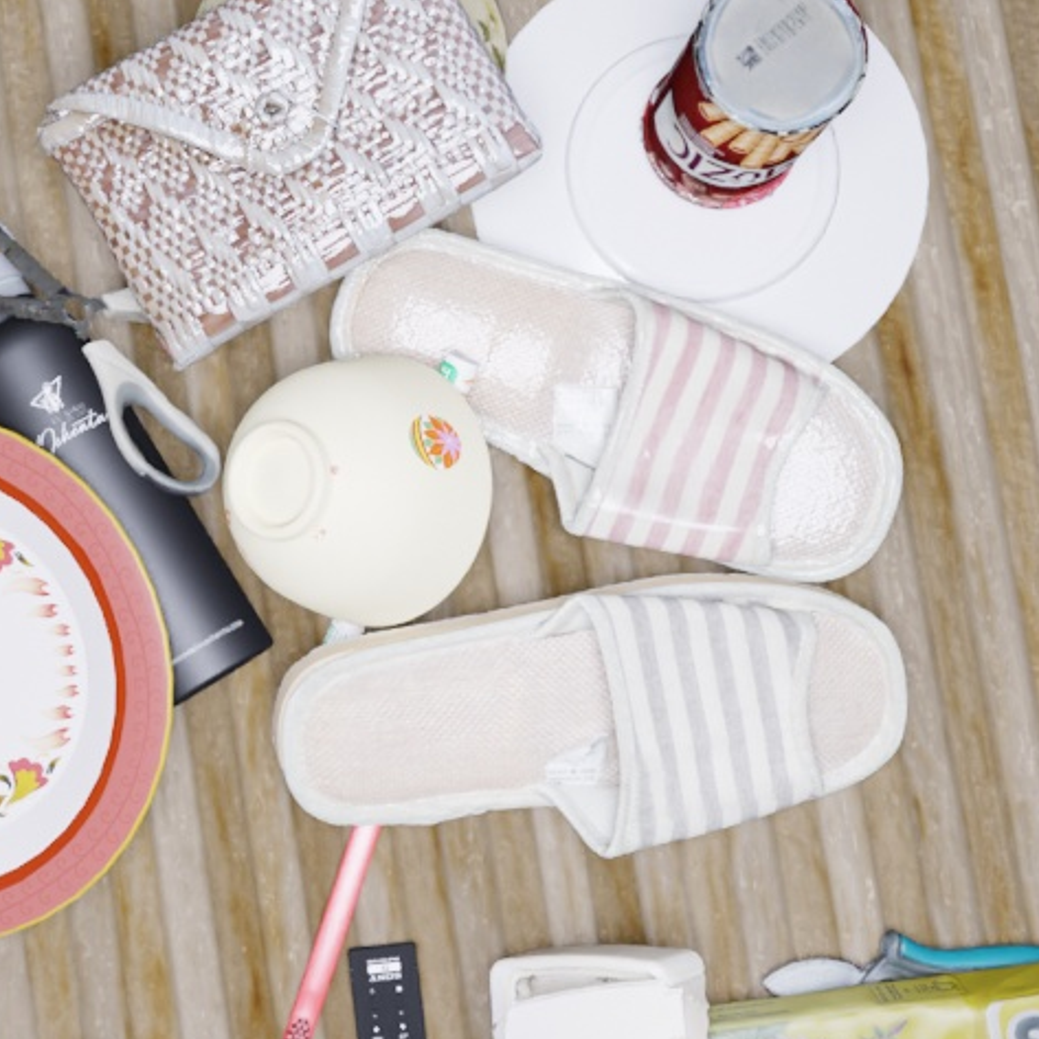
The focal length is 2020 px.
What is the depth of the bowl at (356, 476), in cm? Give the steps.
Edge pixels: (358, 356), (358, 630)
True size ≈ 11.4 cm
Size in the image = 630 − 356 = 274 px
Distance = focal length × true size ÷ size in the image = 2020 × 11.4 ÷ 274 = 84.0 cm
